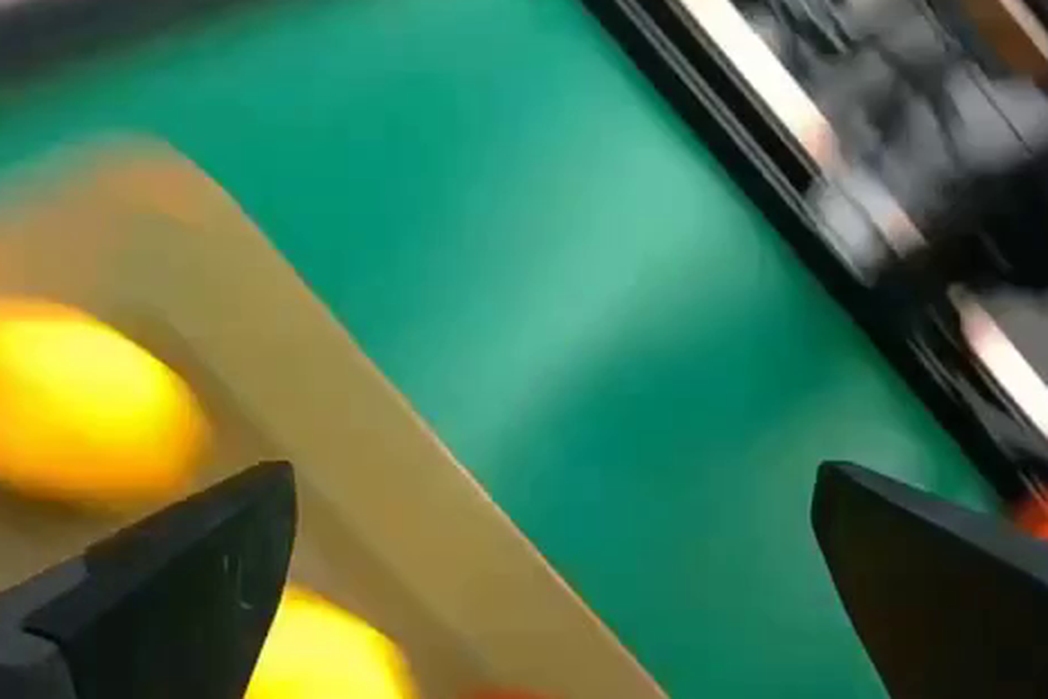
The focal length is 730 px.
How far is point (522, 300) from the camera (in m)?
0.34
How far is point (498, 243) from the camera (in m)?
0.34
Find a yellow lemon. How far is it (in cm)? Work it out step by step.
Location: (50, 403)
Opposite edges: (3, 481), (86, 315)
Size in pixels = √((86 − 3)² + (481 − 315)²) = 186 px
Real size ≈ 4.6 cm
Depth = focal length × real size / size in pixels = 730 × 4.6 / 186 = 18.1 cm
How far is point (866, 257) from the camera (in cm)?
48.6
